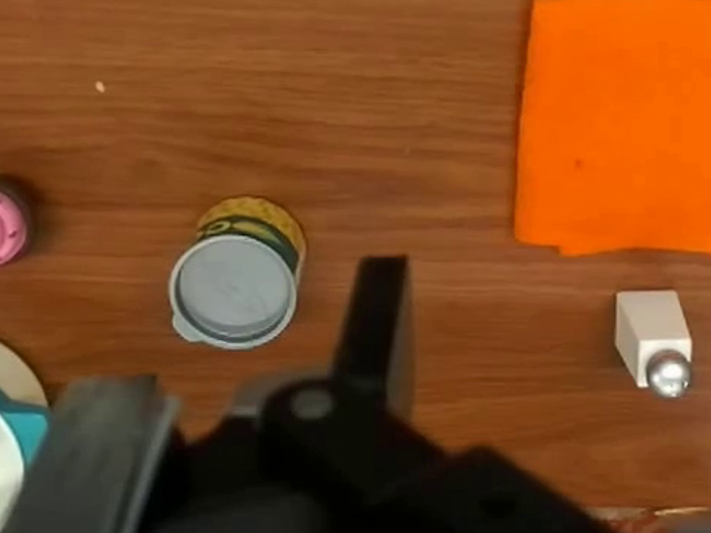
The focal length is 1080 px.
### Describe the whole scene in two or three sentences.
A dark, blurry gripper reaches in from the bottom of the view over a brown wood-grain surface. A small can with a grey lid sits left of centre, with a pink and dark round item at the left edge and white and teal items below it. On the right are a bright orange cloth and a small white block with a shiny silver ball at its end.

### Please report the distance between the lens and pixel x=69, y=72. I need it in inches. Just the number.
23.5

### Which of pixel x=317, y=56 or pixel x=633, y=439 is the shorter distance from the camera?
pixel x=317, y=56

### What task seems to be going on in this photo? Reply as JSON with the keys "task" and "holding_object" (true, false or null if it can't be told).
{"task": "a gripper is over a tabletop with scattered items, perhaps about to pick one up", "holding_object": null}

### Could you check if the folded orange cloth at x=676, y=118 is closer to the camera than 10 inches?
no

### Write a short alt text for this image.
Gripper above a wooden table with assorted items

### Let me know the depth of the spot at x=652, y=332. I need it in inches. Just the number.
23.4

